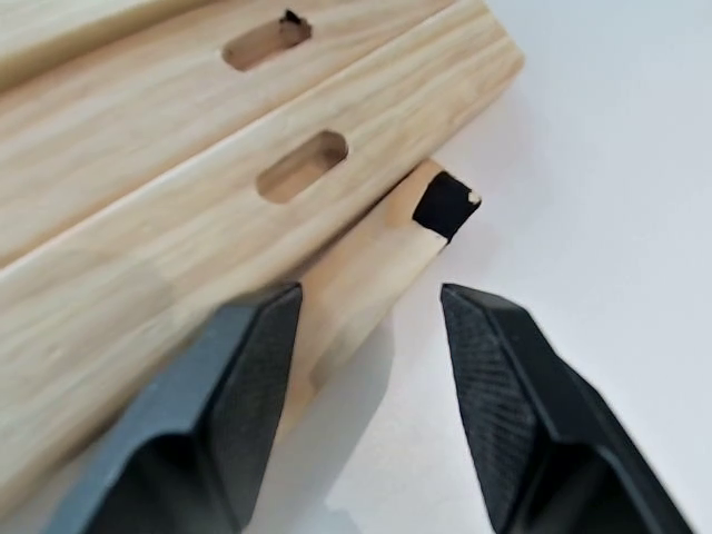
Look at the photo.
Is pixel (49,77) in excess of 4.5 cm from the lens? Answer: Yes.
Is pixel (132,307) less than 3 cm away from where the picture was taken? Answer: No.
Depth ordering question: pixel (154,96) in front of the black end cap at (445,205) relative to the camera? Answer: Yes.
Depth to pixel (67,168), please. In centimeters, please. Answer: Approx. 7.6 cm.
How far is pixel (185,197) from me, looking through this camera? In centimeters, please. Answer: Approx. 8.2 cm.
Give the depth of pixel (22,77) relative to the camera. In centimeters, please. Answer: Approx. 7.8 cm.
